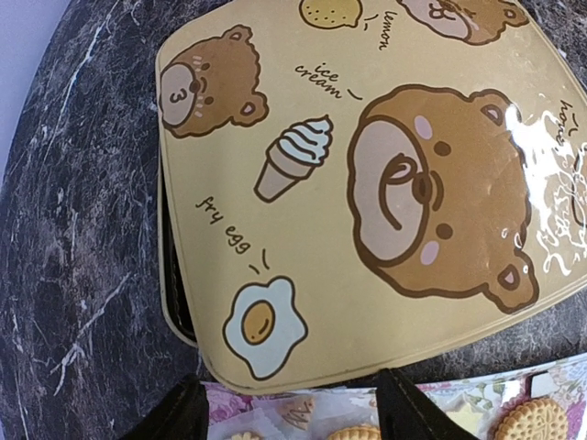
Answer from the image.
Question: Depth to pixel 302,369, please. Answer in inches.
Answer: 3.9 inches.

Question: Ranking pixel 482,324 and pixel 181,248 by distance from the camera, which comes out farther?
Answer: Pixel 181,248.

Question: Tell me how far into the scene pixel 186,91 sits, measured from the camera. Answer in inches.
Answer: 5.4 inches.

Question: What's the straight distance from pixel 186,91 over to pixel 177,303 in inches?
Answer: 3.9 inches.

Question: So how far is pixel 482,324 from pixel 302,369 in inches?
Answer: 2.5 inches.

